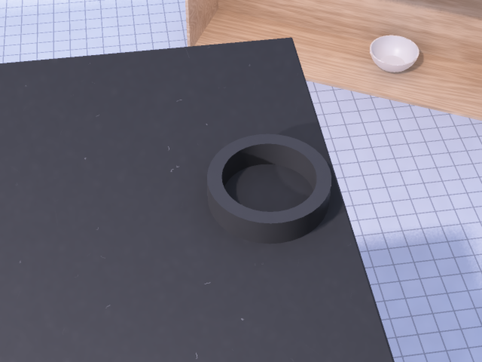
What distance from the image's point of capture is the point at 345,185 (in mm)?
1686

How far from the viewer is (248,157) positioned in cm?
73.1

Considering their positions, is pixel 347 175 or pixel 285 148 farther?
pixel 347 175

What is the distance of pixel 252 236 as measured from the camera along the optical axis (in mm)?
677

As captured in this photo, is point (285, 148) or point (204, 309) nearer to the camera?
point (204, 309)

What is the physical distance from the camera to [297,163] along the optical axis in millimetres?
727

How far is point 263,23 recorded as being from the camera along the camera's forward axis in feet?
6.695

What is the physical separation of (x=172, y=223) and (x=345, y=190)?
101.5 cm

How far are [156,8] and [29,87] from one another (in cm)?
132.2

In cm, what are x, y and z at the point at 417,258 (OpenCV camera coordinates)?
(31.6, 13.8, 156.2)

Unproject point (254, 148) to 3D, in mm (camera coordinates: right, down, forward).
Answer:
(12, -27, 725)

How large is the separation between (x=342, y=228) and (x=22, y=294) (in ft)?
0.822

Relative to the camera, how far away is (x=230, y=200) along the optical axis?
67.9cm

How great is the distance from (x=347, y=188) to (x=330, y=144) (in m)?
0.126

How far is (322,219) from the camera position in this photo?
696mm

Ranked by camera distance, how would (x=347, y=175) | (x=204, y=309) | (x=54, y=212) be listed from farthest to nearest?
(x=347, y=175) → (x=54, y=212) → (x=204, y=309)

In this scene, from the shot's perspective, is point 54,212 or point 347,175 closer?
point 54,212

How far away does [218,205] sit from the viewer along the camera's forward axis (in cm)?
67.8

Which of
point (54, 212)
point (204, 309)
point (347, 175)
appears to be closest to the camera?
point (204, 309)

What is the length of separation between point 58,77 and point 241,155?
212mm

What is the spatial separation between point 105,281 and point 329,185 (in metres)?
0.190

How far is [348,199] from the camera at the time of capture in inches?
65.39

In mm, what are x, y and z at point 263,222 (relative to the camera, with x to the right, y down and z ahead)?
(17, 32, 663)
